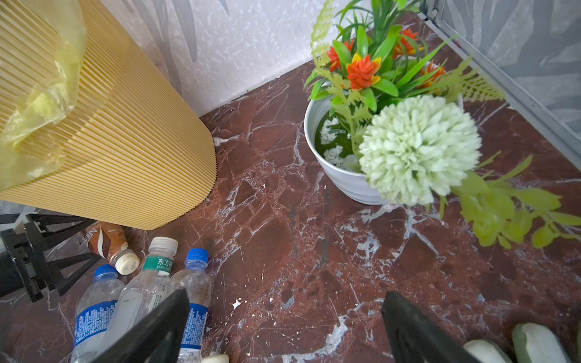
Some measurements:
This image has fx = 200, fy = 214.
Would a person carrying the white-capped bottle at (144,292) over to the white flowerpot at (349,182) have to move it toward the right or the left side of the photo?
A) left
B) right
B
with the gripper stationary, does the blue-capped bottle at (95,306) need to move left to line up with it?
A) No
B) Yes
A
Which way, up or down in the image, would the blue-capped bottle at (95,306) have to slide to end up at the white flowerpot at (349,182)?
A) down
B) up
B
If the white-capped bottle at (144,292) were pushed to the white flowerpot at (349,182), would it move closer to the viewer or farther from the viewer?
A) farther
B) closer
B
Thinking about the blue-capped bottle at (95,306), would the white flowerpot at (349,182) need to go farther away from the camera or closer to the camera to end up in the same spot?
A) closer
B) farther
B
